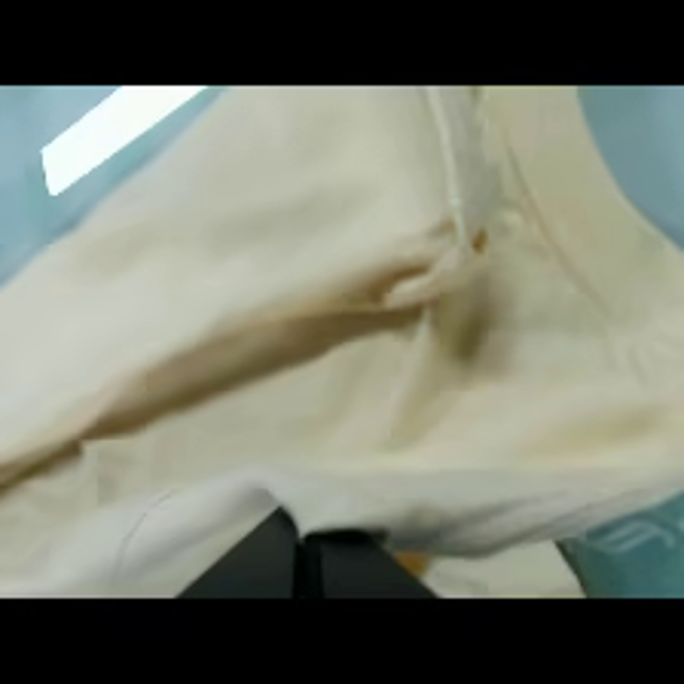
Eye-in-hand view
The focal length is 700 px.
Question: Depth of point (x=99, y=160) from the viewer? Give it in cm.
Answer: Roughly 39.4 cm from the viewpoint.

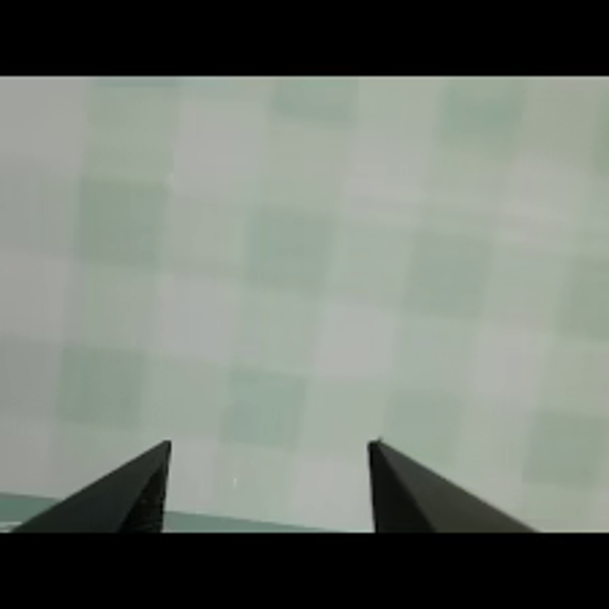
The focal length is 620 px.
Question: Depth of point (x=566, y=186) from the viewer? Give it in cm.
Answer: Roughly 31.1 cm from the viewpoint.

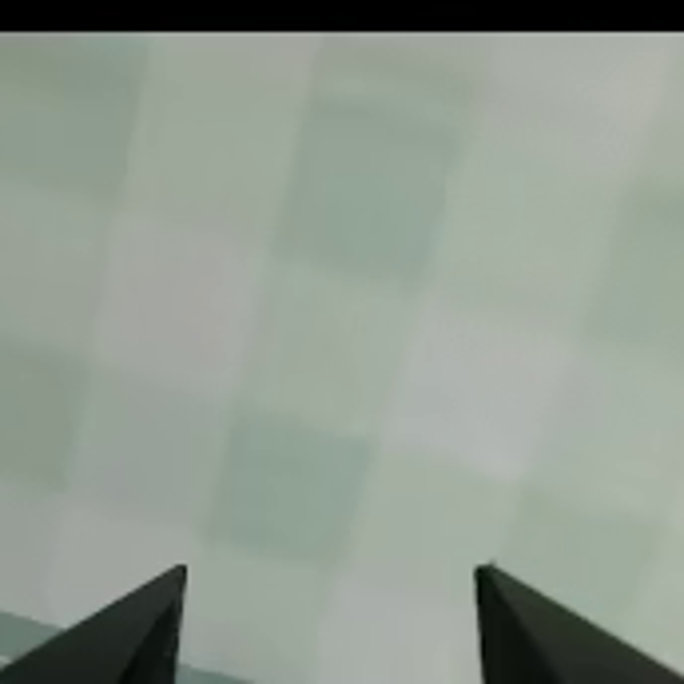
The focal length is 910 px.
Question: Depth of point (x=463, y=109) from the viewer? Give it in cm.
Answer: Roughly 22.8 cm from the viewpoint.

